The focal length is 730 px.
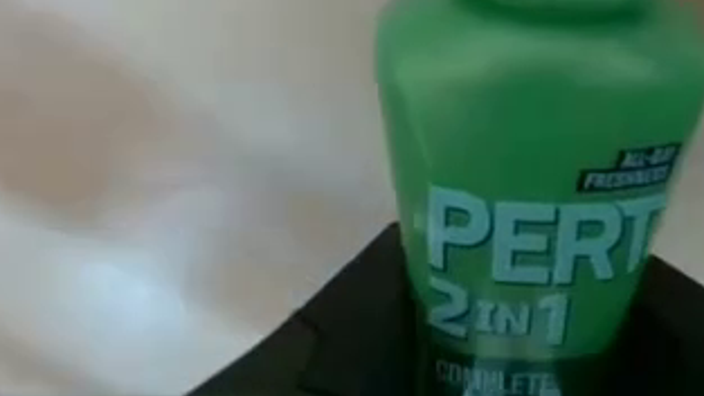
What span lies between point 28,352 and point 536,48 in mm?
136

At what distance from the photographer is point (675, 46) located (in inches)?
2.60

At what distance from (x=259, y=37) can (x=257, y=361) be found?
0.185 ft

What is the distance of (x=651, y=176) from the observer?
2.77 inches

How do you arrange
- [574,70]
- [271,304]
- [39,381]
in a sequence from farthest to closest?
[39,381]
[271,304]
[574,70]

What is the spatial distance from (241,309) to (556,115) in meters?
0.089

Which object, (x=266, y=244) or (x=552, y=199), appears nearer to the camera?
(x=552, y=199)

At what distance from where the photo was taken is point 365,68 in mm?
107

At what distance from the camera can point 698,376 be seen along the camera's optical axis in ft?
0.210

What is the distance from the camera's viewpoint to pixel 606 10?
0.066m

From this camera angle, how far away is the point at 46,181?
0.135 m

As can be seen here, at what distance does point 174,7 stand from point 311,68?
0.022 meters

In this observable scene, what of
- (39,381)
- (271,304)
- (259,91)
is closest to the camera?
(259,91)

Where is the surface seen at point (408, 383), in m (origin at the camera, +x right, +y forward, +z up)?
(0.007, 0.083, -0.021)

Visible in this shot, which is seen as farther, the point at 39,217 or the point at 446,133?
the point at 39,217

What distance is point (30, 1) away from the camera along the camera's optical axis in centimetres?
11.5

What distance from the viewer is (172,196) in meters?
0.130

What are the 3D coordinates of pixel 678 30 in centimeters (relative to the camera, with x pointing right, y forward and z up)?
(3.2, 6.7, 1.6)

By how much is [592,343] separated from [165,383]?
0.103 meters

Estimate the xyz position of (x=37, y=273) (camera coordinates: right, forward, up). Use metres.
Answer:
(-0.059, 0.148, -0.014)

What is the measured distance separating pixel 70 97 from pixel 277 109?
3.5 centimetres

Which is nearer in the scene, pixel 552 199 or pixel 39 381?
pixel 552 199

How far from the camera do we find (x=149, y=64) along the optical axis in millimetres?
116
